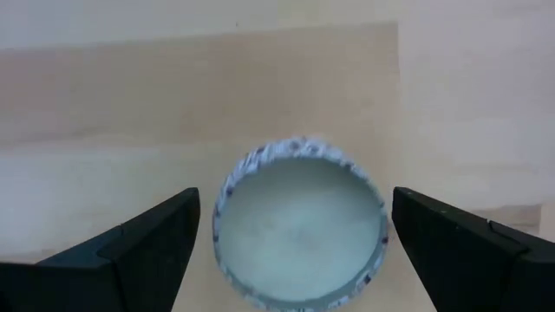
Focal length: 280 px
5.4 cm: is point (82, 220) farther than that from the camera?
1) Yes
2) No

1) Yes

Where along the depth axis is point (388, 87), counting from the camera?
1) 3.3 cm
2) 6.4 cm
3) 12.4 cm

3) 12.4 cm

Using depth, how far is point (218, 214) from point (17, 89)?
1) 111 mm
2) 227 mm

1) 111 mm

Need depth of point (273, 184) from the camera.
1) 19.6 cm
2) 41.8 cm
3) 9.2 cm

3) 9.2 cm

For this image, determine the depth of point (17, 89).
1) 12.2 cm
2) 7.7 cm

1) 12.2 cm

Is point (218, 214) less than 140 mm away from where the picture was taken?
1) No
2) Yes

2) Yes

